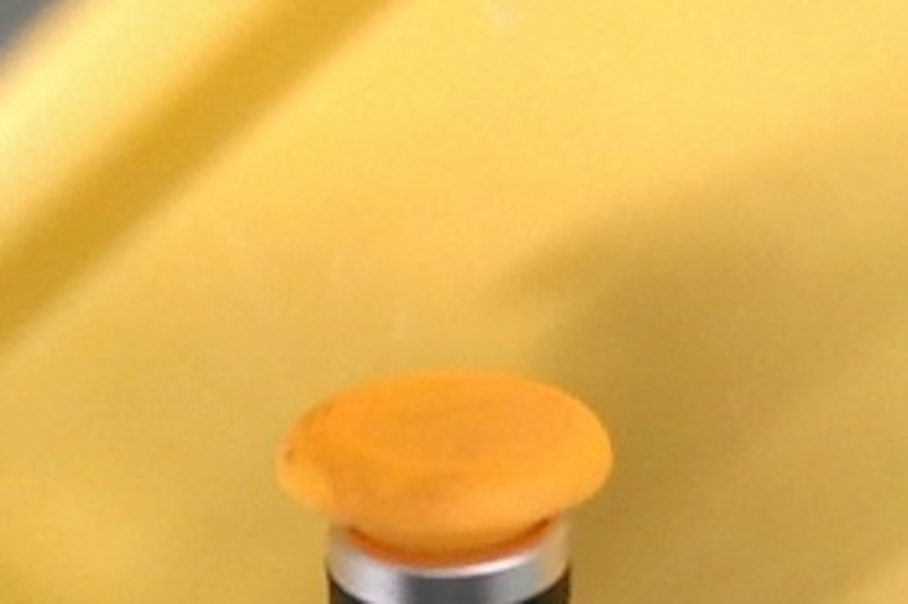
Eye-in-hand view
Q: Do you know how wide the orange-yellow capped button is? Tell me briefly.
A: The physical width of the orange-yellow capped button comes out to 1.5 inches.
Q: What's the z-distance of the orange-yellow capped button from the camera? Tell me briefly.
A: From the viewpoint of this photo, the orange-yellow capped button is 5.3 inches away.
